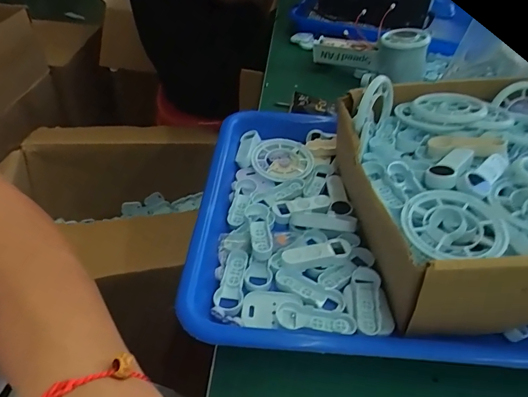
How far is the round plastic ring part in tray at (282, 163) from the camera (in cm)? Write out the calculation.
Endpoints: (250, 160), (314, 160)
True size: about 5.8 cm
Apparent size = 314 - 250 = 64 px
Focal length: about 400 px
Distance = focal length * true size / apparent size = 400 * 5.8 / 64 = 36.2 cm
